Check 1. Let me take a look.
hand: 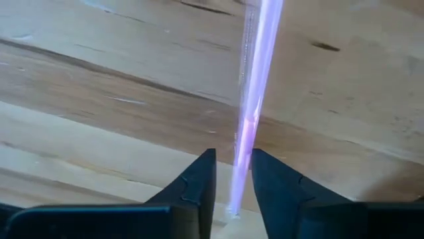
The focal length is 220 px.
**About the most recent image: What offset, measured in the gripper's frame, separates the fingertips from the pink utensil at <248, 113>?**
0.5 centimeters right, 2.3 centimeters up and 0.1 centimeters forward in the gripper frame.

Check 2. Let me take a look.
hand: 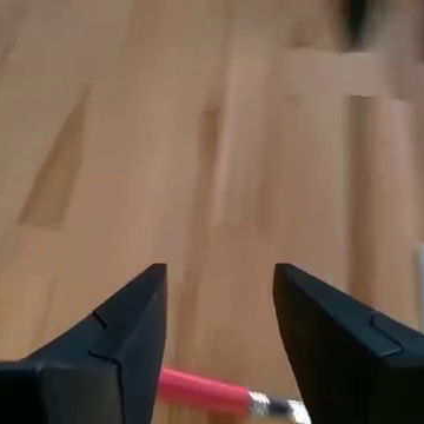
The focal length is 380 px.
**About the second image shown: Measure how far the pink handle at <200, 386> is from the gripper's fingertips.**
It measures 11.7 centimeters.

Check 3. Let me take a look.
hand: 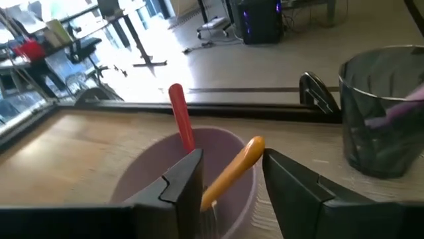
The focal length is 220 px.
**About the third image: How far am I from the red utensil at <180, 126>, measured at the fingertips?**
About 15.6 centimeters straight-line.

